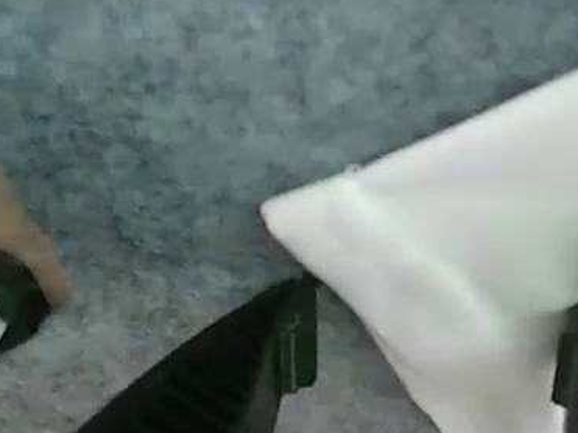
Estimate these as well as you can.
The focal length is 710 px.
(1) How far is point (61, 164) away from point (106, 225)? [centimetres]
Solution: 1.4 cm
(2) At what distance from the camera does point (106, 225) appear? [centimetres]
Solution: 13.1 cm
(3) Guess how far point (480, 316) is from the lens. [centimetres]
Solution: 12.9 cm
